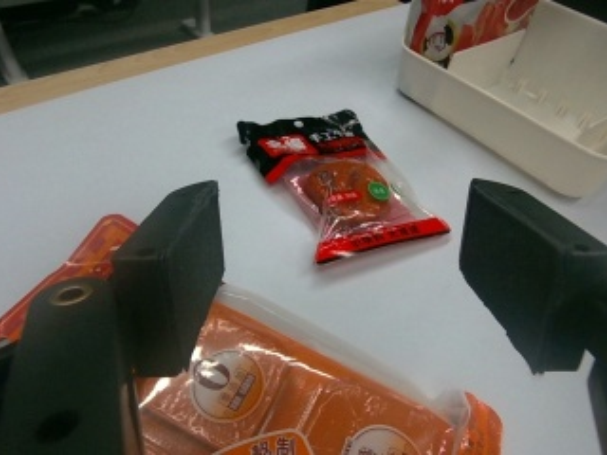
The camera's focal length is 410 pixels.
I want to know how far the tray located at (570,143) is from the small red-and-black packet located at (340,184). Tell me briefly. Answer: Straight line: 18.1cm.
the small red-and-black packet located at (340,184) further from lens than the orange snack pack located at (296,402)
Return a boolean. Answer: True
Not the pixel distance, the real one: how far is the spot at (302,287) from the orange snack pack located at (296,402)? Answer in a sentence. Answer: The distance is about 8.0cm.
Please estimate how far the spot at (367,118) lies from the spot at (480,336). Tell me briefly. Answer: Close to 22.9cm.
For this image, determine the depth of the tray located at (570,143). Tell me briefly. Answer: Estimated at 30.6cm.
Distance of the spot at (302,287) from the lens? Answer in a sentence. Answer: It's about 26.1cm away.
